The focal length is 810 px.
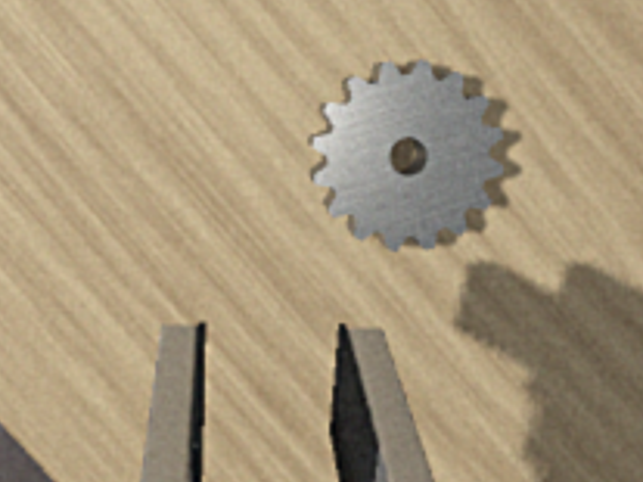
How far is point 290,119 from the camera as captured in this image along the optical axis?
25.1 centimetres

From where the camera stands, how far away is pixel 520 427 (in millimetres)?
279

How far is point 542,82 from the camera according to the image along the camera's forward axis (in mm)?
258

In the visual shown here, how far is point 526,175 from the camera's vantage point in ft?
0.865

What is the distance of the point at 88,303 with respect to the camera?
0.253m

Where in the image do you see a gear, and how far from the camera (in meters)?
(436, 160), 0.244 meters
